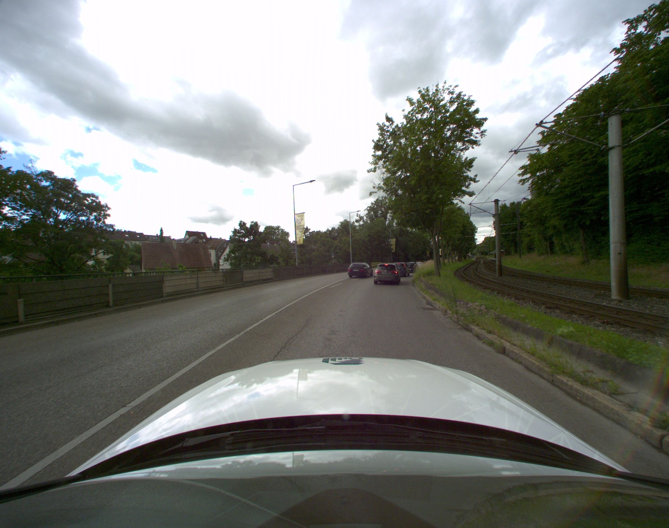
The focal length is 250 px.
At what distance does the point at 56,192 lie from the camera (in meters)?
11.9

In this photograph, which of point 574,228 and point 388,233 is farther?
point 388,233

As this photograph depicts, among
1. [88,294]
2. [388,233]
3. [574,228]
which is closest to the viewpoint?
[88,294]

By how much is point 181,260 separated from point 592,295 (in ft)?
183

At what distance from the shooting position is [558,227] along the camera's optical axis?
29675 millimetres

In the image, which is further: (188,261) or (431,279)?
(188,261)

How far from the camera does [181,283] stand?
11075mm

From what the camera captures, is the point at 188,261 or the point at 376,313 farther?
the point at 188,261

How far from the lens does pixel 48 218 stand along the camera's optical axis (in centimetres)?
1403

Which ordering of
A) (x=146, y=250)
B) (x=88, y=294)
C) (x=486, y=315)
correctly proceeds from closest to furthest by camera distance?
(x=486, y=315)
(x=88, y=294)
(x=146, y=250)

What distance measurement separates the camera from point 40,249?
11.5m

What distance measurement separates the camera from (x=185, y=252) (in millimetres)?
49890

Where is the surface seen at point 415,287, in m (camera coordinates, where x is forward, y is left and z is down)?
(15.15, -4.62, 1.47)

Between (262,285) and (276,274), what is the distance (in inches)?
163

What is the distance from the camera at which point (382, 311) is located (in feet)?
26.2

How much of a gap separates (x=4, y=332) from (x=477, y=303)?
10683mm

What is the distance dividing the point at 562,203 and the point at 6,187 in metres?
35.0

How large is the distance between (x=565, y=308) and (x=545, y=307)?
0.45 m

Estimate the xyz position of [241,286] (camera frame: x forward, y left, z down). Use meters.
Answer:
(15.20, 5.93, 1.43)

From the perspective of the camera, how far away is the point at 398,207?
1797 cm

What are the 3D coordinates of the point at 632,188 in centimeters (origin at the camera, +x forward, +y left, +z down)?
(1647, -1933, -483)

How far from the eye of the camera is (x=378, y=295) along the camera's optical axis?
11.9m

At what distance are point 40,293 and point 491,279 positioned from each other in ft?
76.0
